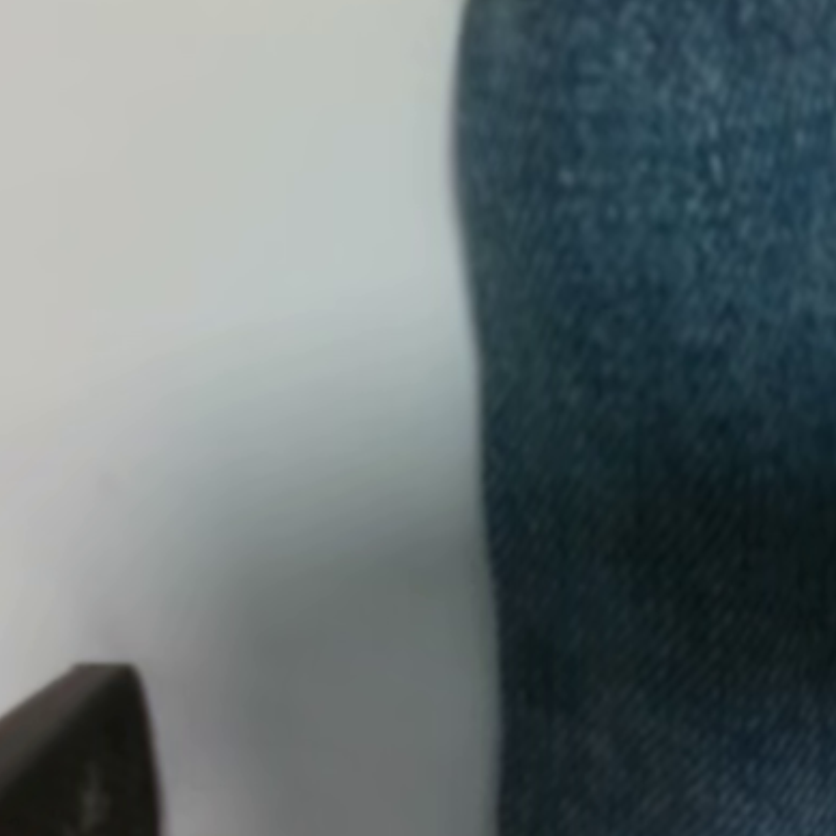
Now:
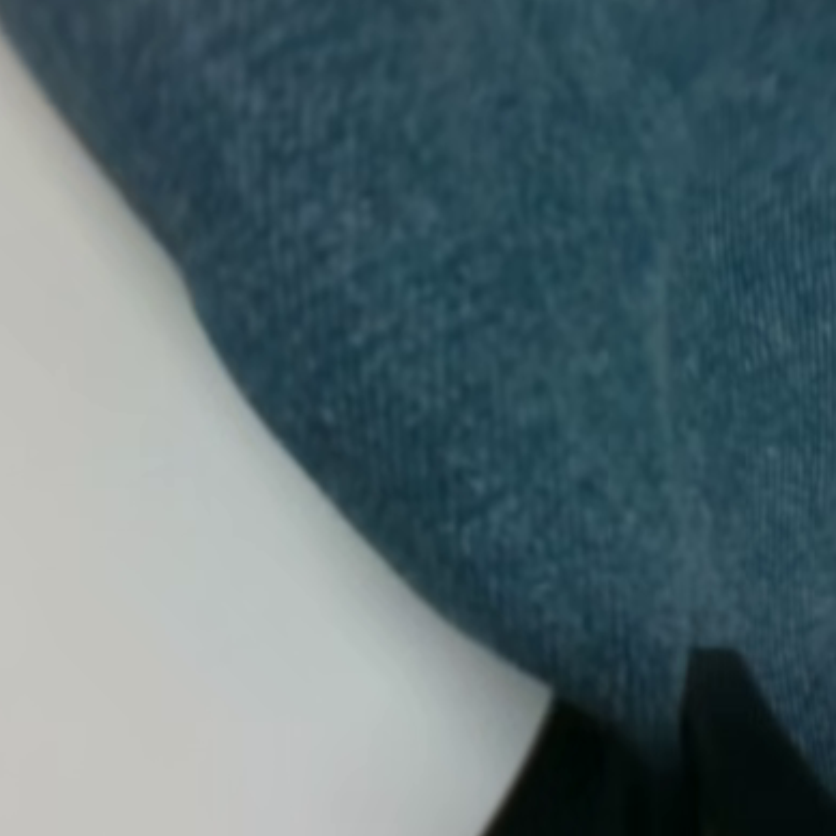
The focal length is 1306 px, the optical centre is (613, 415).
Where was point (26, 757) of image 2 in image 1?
out of view
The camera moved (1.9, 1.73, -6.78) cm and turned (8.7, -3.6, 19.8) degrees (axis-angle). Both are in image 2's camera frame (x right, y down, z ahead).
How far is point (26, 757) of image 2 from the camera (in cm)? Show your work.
Same point in image 1: out of view, so can't triangulate
Estimated depth ≈ 17.3 cm
